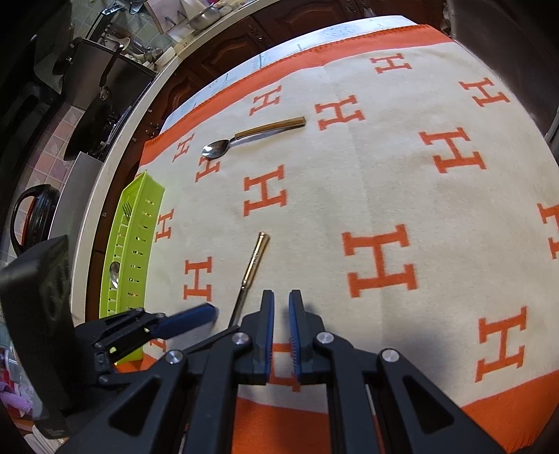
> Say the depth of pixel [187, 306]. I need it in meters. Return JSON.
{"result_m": 0.204}
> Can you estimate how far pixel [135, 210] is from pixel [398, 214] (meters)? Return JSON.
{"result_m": 0.319}
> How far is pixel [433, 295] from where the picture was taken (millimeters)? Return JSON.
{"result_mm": 102}
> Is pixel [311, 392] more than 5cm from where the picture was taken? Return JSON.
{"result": true}
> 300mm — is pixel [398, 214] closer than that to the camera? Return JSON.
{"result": true}
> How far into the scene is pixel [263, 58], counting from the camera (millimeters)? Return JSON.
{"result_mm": 317}
